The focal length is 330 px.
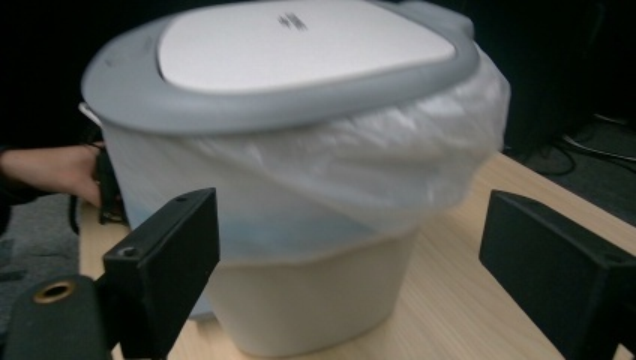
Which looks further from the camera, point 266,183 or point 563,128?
point 563,128

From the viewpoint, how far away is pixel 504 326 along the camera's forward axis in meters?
0.305

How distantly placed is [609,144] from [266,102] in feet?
6.913

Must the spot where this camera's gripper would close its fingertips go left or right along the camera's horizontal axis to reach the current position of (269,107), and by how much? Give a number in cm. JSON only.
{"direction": "left", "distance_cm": 2.8}

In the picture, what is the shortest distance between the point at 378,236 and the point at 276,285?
8.4 cm

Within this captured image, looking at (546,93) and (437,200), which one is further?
(546,93)

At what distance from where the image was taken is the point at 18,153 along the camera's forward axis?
0.366 meters

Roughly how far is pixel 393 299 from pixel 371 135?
21.1 cm

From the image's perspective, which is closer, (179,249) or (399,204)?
(179,249)

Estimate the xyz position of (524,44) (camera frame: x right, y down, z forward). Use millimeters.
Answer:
(830, -544, 1298)

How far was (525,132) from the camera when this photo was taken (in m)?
1.462

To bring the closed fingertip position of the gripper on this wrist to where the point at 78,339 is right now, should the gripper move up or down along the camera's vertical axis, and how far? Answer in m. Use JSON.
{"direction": "down", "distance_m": 0.017}

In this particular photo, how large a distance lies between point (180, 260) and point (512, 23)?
5.248 ft

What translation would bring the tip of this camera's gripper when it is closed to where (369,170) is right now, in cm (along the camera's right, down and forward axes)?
(1.4, -1.1, 2.7)

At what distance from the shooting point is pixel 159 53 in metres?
0.173

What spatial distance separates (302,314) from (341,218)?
12.6 cm

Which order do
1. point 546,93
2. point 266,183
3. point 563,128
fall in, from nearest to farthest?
1. point 266,183
2. point 546,93
3. point 563,128

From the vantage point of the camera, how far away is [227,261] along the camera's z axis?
16.8cm

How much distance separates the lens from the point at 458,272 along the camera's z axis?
13.82 inches

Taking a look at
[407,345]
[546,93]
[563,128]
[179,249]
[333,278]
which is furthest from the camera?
[563,128]

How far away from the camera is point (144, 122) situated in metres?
0.128

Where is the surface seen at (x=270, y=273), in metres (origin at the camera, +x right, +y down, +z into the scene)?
(-0.029, 0.059, 0.204)

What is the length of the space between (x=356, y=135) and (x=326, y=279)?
12.6cm

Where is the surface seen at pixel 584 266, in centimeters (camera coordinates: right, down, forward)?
(5.4, 1.8, 6.6)

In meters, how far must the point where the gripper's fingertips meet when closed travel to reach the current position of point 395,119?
0.045

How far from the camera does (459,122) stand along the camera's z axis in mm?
143

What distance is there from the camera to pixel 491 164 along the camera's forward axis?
49.6cm
